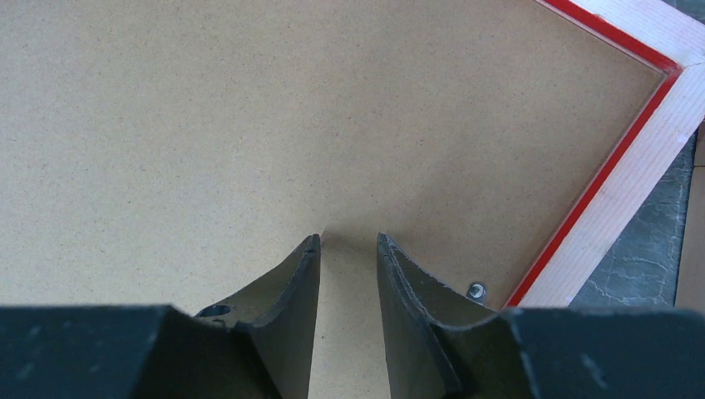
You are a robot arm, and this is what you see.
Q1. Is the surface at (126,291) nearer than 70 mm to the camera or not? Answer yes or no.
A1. No.

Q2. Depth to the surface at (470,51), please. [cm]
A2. 14.7 cm from the camera.

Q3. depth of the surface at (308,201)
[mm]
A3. 156 mm.

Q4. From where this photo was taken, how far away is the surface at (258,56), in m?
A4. It's about 0.154 m away.

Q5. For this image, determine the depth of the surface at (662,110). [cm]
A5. Depth: 13.4 cm.

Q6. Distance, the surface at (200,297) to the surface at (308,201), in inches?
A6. About 2.7 in, straight-line.

